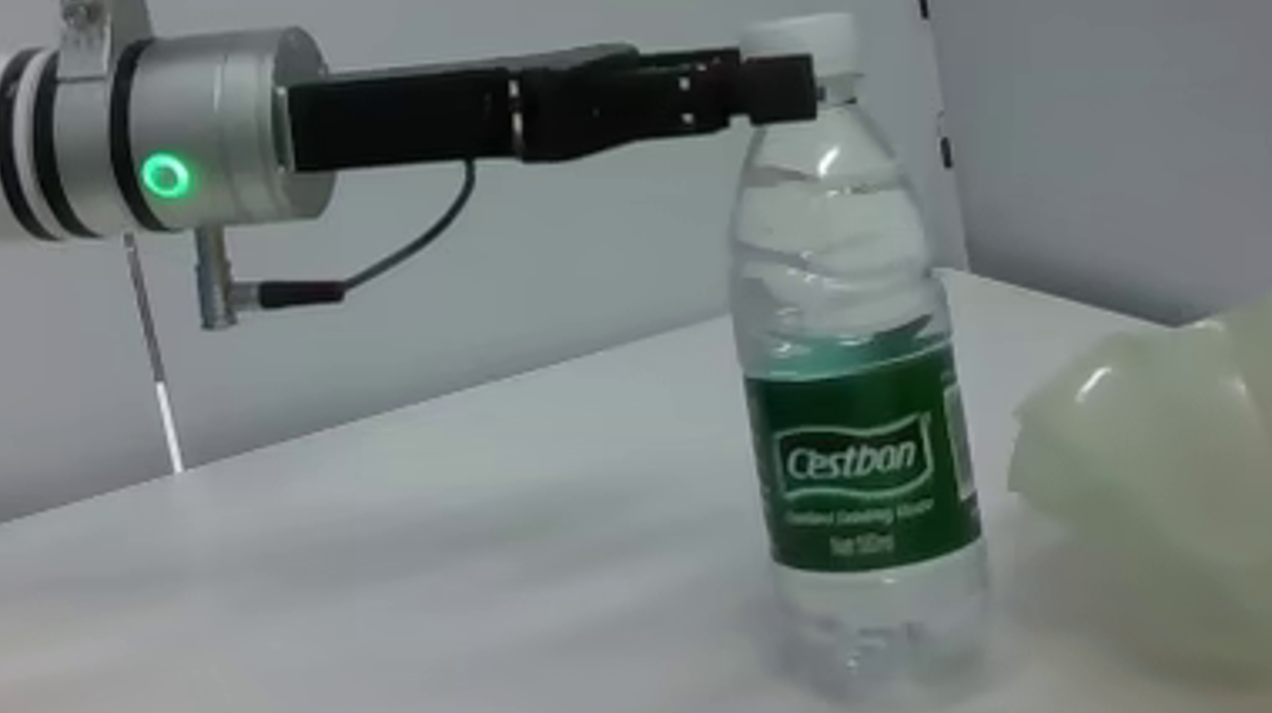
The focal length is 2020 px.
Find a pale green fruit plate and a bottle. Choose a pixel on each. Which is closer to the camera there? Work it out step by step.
Pale green fruit plate: at (1173, 436), depth ≈ 63.6 cm
Bottle: at (838, 299), depth ≈ 54.7 cm
Comparison: 54.7 < 63.6
Answer: bottle
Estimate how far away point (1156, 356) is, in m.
0.649
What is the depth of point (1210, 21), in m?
0.803
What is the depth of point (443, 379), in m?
0.962
